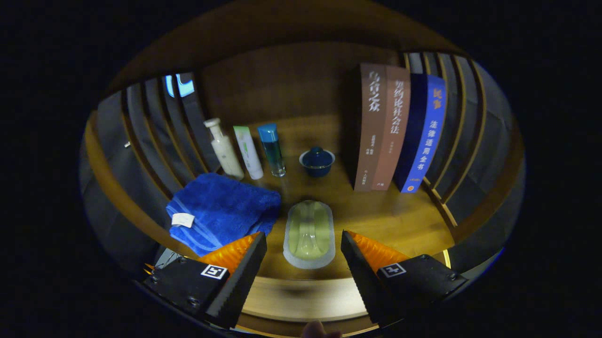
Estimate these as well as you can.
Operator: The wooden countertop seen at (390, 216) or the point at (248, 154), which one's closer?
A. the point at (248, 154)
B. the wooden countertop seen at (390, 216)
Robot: B.
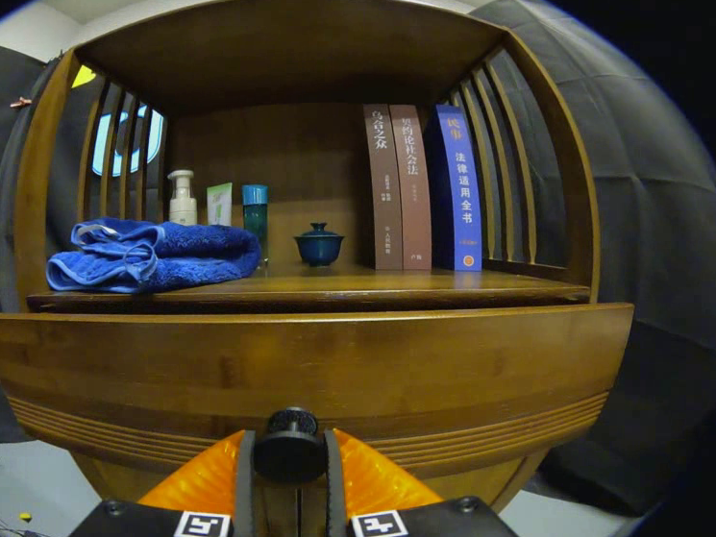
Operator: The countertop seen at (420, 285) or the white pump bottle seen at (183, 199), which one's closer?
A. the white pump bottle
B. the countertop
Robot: B.
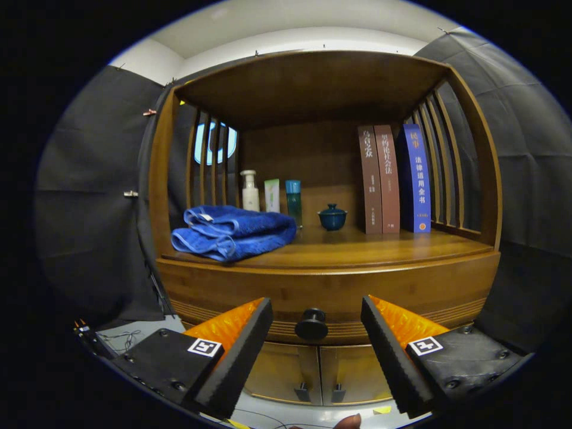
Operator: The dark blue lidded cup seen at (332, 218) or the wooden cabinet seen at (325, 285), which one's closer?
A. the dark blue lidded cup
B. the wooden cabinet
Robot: B.
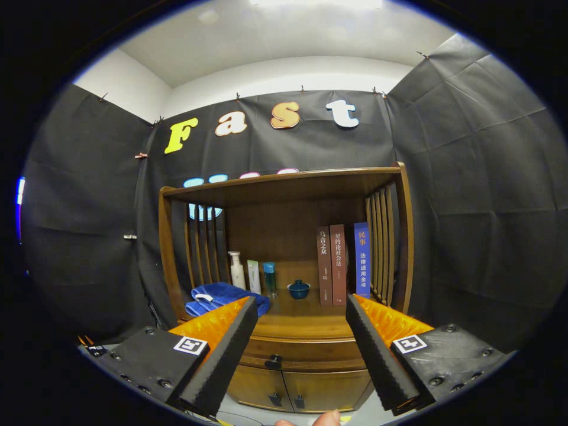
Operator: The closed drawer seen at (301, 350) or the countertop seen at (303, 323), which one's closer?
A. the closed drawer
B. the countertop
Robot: A.
